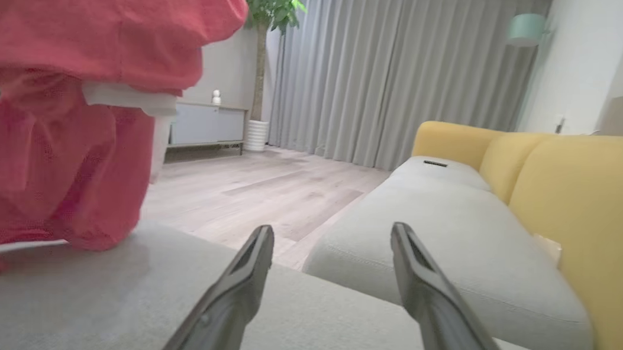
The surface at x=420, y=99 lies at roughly 3.54 m from the camera.
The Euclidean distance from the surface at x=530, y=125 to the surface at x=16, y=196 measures 3.23 m.
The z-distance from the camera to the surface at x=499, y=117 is 3.22 m.
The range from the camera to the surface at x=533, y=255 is 0.65 m.
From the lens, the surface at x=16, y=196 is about 0.30 m away.
